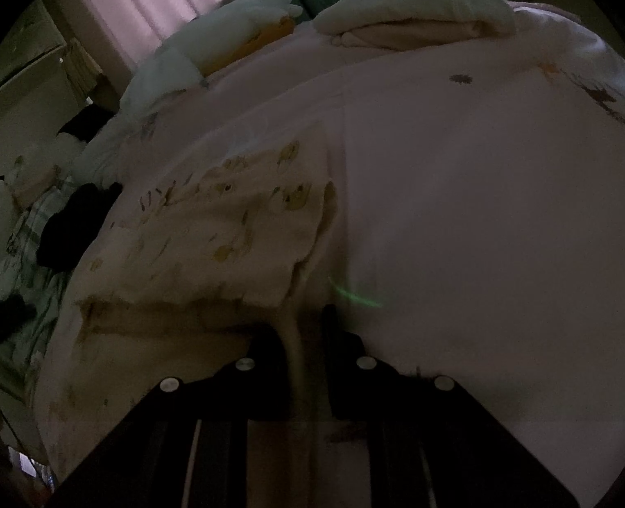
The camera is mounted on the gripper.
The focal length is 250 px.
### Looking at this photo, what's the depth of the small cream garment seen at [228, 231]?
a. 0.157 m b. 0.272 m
a. 0.157 m

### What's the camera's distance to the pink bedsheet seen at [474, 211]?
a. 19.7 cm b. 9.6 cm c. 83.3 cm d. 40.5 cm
b. 9.6 cm

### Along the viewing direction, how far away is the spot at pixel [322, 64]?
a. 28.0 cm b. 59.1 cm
a. 28.0 cm

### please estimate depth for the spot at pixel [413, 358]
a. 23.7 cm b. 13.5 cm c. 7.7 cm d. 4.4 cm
c. 7.7 cm

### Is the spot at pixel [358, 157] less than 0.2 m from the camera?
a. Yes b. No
a. Yes

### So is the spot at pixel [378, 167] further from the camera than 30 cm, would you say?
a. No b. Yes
a. No

